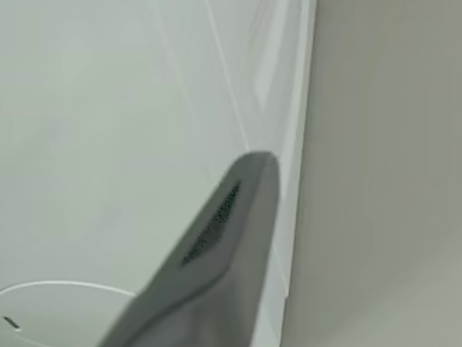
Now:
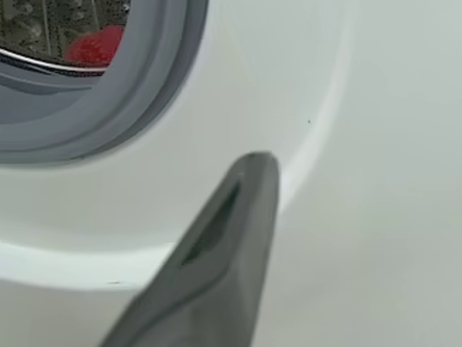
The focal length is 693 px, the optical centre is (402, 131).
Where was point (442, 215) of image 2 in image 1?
[64, 1]
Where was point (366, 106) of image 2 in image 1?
out of view
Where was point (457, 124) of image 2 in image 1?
out of view
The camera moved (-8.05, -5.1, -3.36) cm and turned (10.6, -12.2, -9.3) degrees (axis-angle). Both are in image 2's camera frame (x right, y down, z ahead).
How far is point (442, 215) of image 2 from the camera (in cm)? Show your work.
In image 1: (64, 1)
Lens distortion: small
Corrected for the turn = (64, 1) rotated by (-10.6, 12.2, 9.3) degrees = (249, 99)
Shift in x = 249 - 442 = -193 px
Pixels from centre = 249 - 402 = -153 px
Depth = (focal length * move right - pixels from centre * move ahead) / shift = (693 * (-8.05) - (-153) * (-3.36)) / (-193) = (-5578.65 - 514.08) / (-193) = -6092.73 / (-193) = 31.6 cm
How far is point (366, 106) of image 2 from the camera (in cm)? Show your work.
In image 1: out of view, so can't triangulate
Depth by eye: about 28.4 cm
